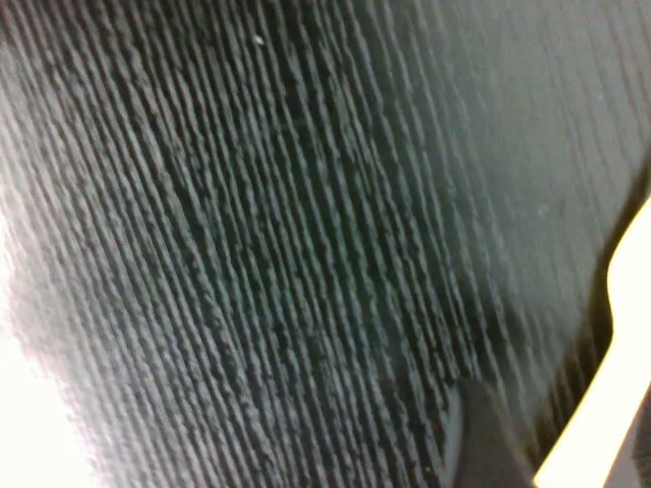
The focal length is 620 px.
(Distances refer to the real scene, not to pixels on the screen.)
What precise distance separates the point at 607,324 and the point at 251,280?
0.097 meters

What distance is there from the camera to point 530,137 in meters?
0.164

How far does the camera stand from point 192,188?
0.161m

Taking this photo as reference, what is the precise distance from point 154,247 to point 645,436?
14.1 cm

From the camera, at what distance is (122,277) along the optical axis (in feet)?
0.533

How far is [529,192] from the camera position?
16.5 centimetres

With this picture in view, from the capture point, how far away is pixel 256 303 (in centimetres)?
16.4

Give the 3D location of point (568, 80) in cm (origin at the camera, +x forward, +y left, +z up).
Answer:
(16.3, -6.4, 4.6)

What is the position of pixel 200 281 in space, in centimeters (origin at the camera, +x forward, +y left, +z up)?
(16.3, 3.2, -0.6)

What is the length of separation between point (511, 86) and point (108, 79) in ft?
0.341

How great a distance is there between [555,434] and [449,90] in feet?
0.318

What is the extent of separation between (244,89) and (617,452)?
139 millimetres

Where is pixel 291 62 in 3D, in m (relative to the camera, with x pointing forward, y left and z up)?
(0.160, 0.008, 0.050)

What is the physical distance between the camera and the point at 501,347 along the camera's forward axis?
16.8 centimetres

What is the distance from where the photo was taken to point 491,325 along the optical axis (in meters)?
0.167

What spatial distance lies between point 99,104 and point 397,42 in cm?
7.8

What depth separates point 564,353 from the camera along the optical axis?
0.168 m

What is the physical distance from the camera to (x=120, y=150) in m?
0.160
